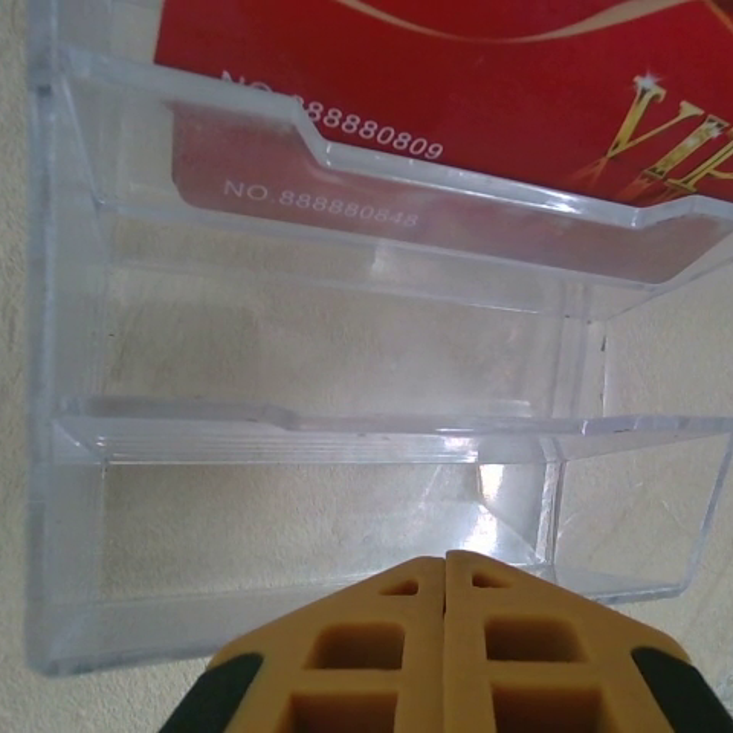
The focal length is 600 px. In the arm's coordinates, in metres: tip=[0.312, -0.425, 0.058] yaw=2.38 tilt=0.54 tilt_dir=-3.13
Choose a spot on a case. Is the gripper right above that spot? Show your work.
Case: at (336, 382)
Spot straight below the gripper: (367, 503)
Gap right in the image ~ -0.007 m
Gap up in the image ~ 0.028 m
Image right, in the arm's axes = (cos(yaw), sin(yaw)) = (cos(2.38), sin(2.38)) = (-0.724, 0.690)
Image up, in the arm's axes = (-sin(yaw), cos(yaw)) = (-0.690, -0.724)
Move = gap right * image right + gap up * image up = -0.007 * (-0.724, 0.690) + 0.028 * (-0.690, -0.724) = (-0.014, -0.025) m
Goal = tip + move = (0.312, -0.425) + (-0.014, -0.025) = (0.298, -0.450) m
Distance to move = sqrt((-0.014)**2 + (-0.025)**2) = 0.029 m
Lined up (within 0.02 m)? 0.029 >= 0.02, so no
